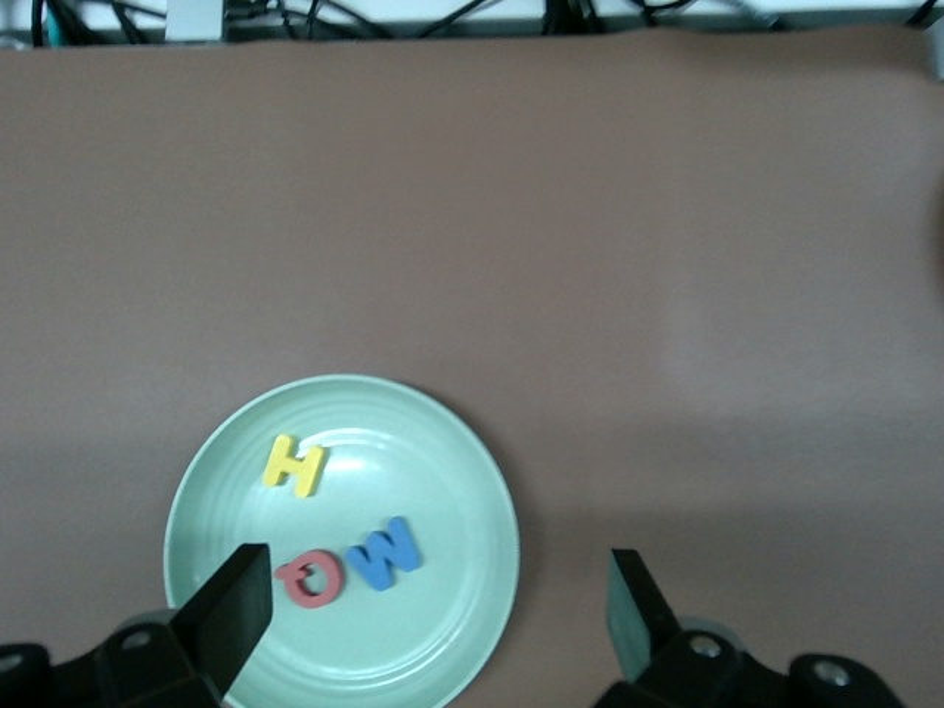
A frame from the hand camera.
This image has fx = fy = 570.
> In image terms, is the blue letter left of the end effector? True or false?
True
> which way to nudge the arm for the mint green plate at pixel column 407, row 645, left or right
Tell me briefly.
Hmm, left.
> Up or down relative to the camera picture to get the arm pointing at the mint green plate? Tell me briefly.
The answer is down.
> What advance is still needed to bring the fingertips level with the mint green plate? (Unit: centimeters) Tell me briefly.
Around 15.5 centimeters to go.
> Need depth of the blue letter from the camera. (Unit: centimeters) Tell me briefly.
Somewhere near 33.3 centimeters.
